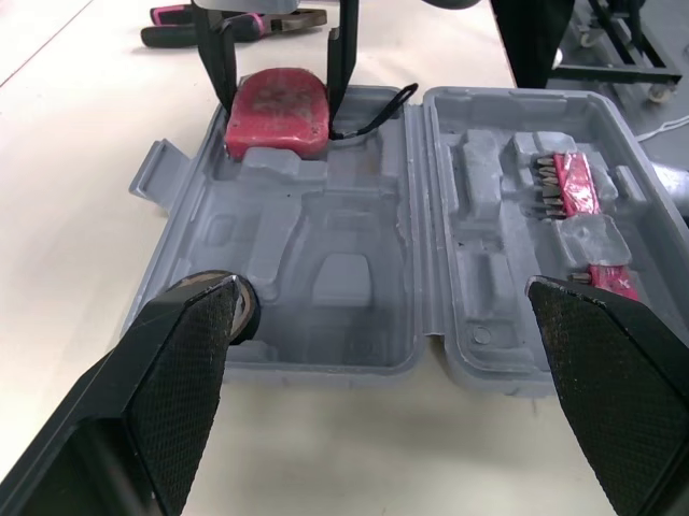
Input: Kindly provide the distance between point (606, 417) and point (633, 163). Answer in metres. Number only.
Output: 0.213
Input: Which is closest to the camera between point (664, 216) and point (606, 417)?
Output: point (606, 417)
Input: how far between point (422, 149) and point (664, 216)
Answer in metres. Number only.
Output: 0.127
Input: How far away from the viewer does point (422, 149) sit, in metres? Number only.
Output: 0.239
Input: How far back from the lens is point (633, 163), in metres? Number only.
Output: 0.233
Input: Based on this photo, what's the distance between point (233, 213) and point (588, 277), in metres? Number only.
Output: 0.177
